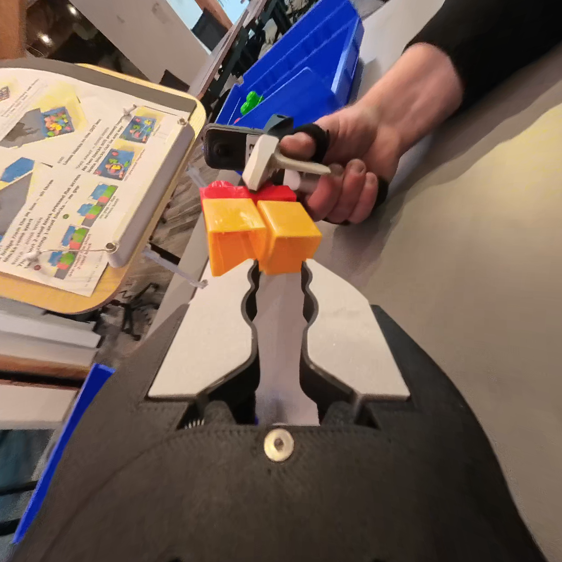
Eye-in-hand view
Q1. For this image, determine the depth of the spot at [83, 186].
A1. About 28.5 centimeters.

Q2. What depth does the camera see the spot at [379, 170] at?
A2. Around 23.6 centimeters.

Q3. distance from the spot at [379, 170] to the spot at [414, 373]?
A3. ~22.5 centimeters

Q4. What's the straight distance from the spot at [127, 396] over to the spot at [83, 186]?
A4. Around 33.1 centimeters, point to point.

Q5. I want to know how far the spot at [127, 396] is from the camera.
A5. Roughly 6.2 centimeters.

